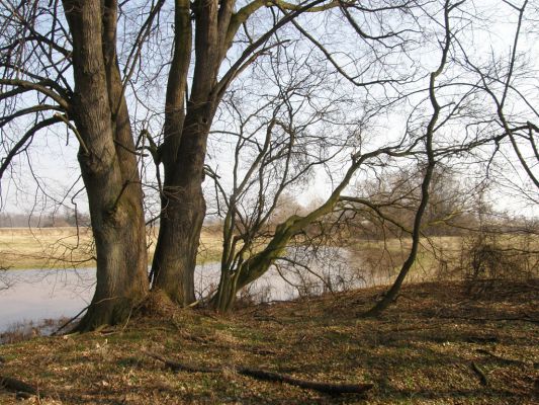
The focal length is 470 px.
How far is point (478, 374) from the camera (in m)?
4.141
